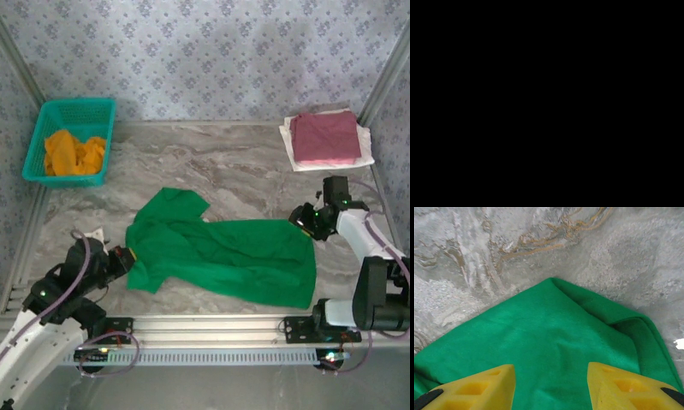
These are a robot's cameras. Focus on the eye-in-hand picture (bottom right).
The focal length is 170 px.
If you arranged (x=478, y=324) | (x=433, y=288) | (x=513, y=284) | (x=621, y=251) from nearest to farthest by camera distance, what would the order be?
(x=621, y=251) → (x=513, y=284) → (x=478, y=324) → (x=433, y=288)

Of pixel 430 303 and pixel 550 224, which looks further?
pixel 430 303

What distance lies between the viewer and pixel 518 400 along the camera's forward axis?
175 mm

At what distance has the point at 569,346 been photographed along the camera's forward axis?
0.423 ft

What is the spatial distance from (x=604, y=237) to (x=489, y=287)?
0.359ft

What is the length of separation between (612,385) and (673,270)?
78 millimetres

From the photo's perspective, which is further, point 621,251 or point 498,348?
point 498,348

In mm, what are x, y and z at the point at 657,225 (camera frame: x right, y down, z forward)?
(62, -48, 94)

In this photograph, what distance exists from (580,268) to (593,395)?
0.081 m

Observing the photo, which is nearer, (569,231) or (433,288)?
(569,231)

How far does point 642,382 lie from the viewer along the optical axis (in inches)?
2.64

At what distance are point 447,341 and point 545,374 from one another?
12.9 centimetres

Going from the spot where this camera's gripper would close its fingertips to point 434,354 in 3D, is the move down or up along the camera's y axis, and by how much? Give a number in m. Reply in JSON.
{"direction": "down", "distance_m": 0.024}

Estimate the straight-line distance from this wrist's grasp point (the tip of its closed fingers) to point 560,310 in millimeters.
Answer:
43

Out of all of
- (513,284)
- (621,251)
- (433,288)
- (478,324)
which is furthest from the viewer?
(433,288)

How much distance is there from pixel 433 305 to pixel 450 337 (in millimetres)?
47

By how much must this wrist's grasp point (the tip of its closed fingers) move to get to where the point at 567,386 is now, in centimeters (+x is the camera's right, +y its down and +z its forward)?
(1.4, 3.1, 4.9)

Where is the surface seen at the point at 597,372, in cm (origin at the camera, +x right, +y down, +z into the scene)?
(2.2, 3.0, 7.6)

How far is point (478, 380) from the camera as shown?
7.2 cm

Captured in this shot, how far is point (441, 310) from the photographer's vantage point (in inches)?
7.83

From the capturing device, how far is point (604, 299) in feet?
0.365

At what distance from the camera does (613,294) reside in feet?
0.372

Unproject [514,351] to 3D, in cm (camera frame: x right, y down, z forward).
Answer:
(-3.3, 4.1, 15.8)

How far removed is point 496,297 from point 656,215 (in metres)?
0.135

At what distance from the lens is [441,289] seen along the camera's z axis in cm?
18.9

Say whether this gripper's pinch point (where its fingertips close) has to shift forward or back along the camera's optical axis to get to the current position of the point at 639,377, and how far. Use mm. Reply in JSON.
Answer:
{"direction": "back", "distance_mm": 22}

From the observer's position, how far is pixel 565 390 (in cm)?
14.3
